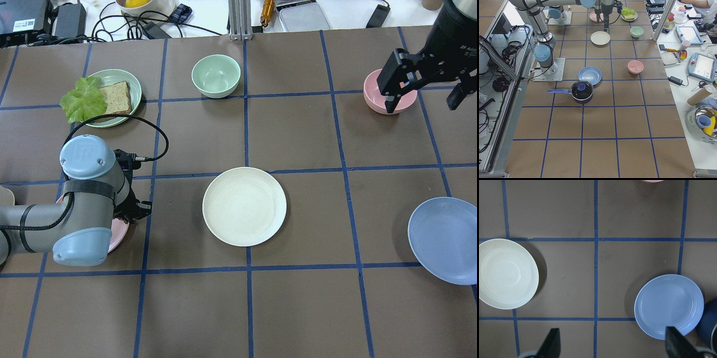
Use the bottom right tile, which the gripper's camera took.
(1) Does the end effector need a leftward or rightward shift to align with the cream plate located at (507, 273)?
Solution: left
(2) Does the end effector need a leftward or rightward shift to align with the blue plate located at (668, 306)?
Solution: right
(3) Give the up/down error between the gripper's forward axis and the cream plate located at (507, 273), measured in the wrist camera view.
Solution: up 6 millimetres
